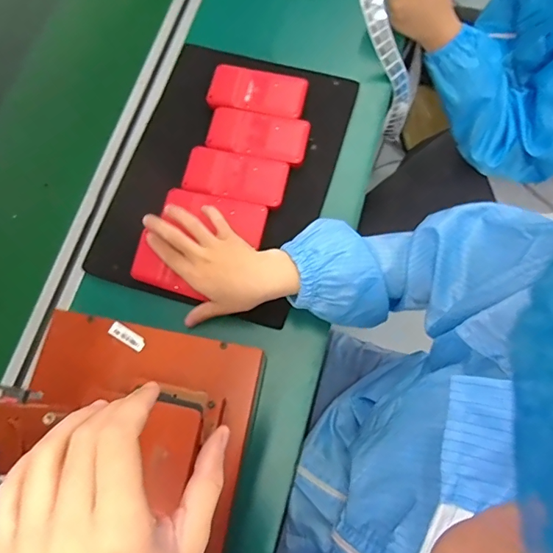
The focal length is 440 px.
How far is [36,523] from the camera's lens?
0.590 feet

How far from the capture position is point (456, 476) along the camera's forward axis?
0.735 ft

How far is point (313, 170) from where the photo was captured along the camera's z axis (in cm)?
56.3

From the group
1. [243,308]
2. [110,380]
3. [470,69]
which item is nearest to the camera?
[110,380]

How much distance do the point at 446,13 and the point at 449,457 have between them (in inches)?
22.97

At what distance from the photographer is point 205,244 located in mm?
462

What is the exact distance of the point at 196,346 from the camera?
17.20 inches

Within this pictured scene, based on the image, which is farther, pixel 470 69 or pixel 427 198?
pixel 427 198

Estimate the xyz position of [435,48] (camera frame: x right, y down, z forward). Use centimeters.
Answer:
(22.2, -31.8, 61.8)

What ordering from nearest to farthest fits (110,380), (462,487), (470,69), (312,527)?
(462,487) → (110,380) → (312,527) → (470,69)

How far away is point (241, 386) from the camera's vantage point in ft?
1.408

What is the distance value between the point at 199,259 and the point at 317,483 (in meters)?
0.311

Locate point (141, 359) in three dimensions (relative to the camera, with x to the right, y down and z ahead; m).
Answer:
(-0.131, 0.080, 0.431)

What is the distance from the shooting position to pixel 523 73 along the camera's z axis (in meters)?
0.680

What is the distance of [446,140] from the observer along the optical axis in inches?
29.60

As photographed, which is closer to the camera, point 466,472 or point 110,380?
point 466,472

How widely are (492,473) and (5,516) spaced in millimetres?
223

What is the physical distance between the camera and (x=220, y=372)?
16.97 inches

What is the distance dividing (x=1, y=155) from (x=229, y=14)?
36.9cm

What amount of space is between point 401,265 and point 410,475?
0.698ft

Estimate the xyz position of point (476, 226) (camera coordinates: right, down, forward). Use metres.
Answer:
(0.188, -0.047, 0.417)

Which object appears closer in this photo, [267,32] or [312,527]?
[312,527]

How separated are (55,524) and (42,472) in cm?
2.4
